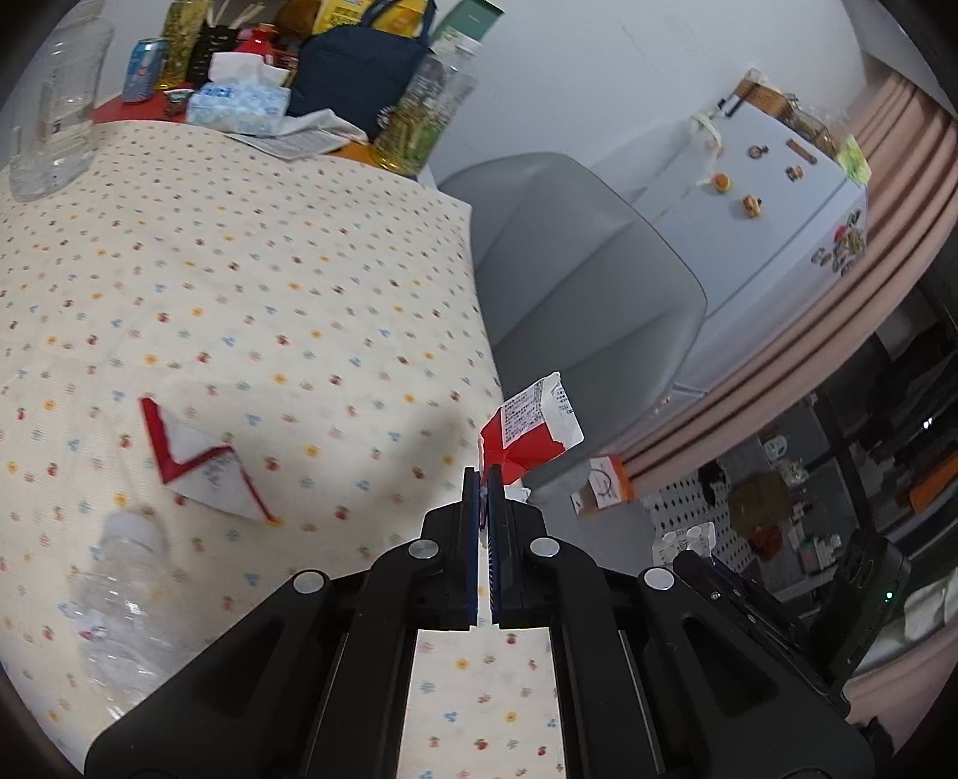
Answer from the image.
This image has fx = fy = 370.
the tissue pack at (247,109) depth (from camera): 29.0 cm
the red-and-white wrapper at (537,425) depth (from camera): 14.8 cm
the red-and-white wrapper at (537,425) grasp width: 4.3 cm
